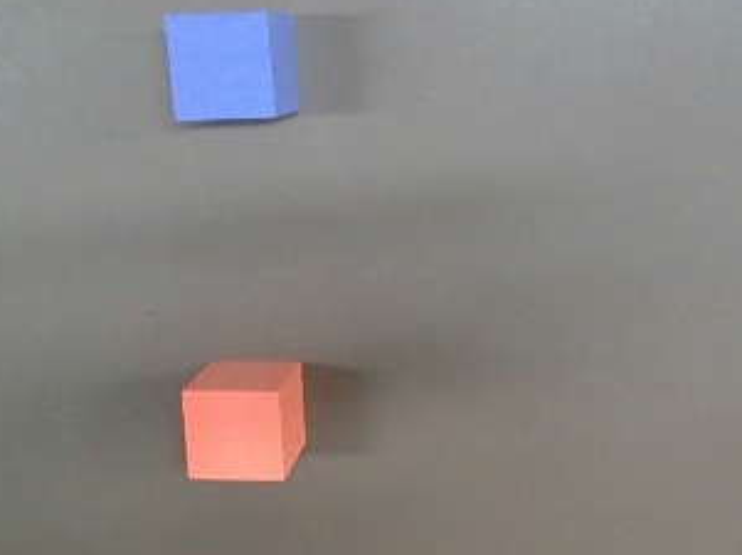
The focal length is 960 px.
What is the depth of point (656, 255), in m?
0.624
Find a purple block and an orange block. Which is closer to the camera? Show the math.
Purple block: at (230, 70), depth ≈ 54.2 cm
Orange block: at (242, 423), depth ≈ 59.7 cm
Compare the depths: 54.2 < 59.7
Closer: purple block
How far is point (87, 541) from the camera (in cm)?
69.2
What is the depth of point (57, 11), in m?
0.600
